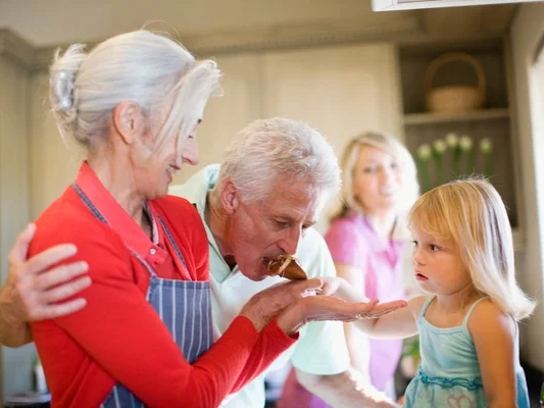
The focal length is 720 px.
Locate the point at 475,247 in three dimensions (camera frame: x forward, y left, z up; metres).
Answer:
(0.94, -0.27, -0.06)

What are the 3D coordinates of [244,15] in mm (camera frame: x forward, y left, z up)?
(3017, 116, 794)

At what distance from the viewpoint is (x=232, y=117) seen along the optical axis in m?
2.85

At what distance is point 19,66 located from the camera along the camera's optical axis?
2890 mm

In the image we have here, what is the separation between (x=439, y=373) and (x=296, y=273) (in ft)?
0.79

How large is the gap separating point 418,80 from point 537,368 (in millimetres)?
1238

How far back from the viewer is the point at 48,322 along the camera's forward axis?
2.56 ft

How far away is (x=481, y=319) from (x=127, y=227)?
0.46m

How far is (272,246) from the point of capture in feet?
3.53

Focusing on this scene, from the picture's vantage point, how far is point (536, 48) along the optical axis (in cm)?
226

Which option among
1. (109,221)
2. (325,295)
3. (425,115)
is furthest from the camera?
(425,115)

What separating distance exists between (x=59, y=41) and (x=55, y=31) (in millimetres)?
61

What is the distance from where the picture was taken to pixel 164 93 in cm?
84

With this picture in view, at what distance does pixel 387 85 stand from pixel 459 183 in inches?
72.8

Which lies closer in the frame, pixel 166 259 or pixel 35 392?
pixel 166 259

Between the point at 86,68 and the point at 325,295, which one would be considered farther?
the point at 325,295

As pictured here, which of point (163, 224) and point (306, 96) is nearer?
point (163, 224)

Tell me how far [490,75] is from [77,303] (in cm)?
254

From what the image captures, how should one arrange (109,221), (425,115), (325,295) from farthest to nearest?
(425,115), (325,295), (109,221)

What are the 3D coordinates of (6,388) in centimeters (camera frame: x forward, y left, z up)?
(269, 100, -69)

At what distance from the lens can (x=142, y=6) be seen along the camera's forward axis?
3.05 m

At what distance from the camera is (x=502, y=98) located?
293cm

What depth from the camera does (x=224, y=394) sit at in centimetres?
84
